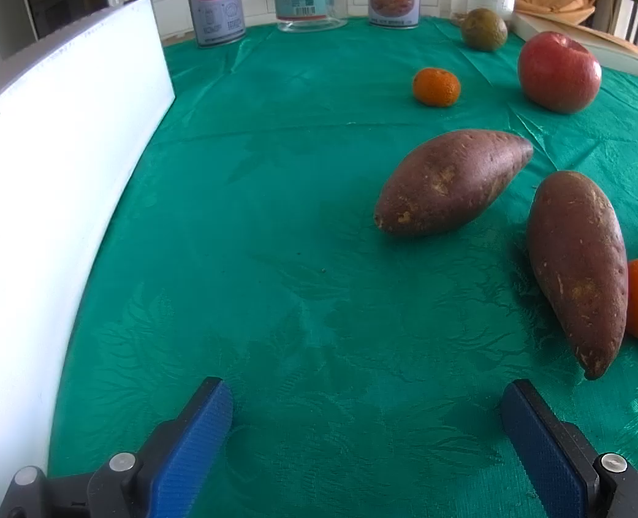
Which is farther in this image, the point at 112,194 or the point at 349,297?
the point at 112,194

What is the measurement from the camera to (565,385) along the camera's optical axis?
0.346 feet

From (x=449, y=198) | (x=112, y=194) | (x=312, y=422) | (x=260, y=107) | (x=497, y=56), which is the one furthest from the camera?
(x=497, y=56)

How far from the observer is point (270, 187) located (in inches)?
7.42

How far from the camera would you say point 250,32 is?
1.367 ft

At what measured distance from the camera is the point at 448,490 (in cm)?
9.1

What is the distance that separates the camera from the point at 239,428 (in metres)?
0.112

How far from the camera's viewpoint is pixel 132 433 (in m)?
0.112

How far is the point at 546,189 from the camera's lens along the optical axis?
0.391 feet

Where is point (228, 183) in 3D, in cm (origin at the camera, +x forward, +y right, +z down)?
(19.6, -4.8, -4.0)

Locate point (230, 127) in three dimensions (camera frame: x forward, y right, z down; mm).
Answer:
(238, -60, -88)

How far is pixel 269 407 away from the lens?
11.6cm

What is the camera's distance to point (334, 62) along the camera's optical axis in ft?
0.991

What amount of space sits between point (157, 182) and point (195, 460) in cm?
16.7

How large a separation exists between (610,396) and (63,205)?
0.807ft

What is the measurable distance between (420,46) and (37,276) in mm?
365

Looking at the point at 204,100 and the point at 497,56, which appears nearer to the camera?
the point at 204,100

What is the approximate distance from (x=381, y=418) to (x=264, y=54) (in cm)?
35.1

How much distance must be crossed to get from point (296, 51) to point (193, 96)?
0.379 feet

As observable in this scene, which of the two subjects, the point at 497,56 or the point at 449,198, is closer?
the point at 449,198

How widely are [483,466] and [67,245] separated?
0.637ft

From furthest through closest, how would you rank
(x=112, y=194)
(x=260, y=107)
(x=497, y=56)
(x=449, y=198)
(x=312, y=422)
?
(x=497, y=56) → (x=260, y=107) → (x=112, y=194) → (x=449, y=198) → (x=312, y=422)

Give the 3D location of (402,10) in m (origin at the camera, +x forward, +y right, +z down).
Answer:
(0.364, 0.087, -0.290)
